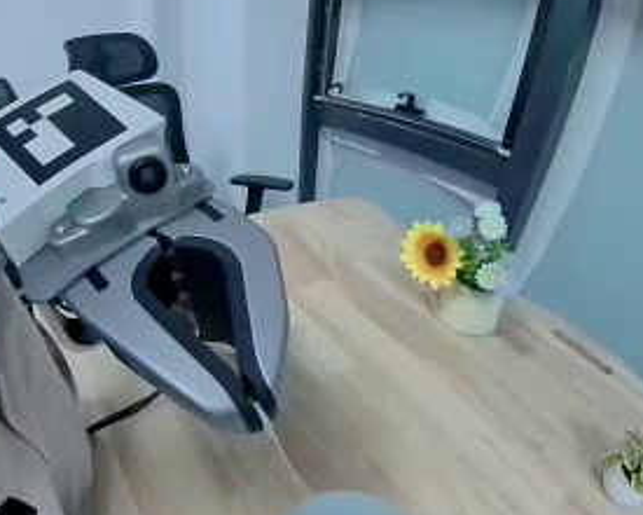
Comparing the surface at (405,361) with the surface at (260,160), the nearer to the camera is the surface at (405,361).
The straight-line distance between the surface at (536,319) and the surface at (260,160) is 121.2 cm.
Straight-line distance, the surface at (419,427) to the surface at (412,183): 96.9 cm.
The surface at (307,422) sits 35.6 cm from the camera.
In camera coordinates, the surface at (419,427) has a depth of 35.4 cm.
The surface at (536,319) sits 56.0 cm from the camera.
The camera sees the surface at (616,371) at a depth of 45.7 cm.
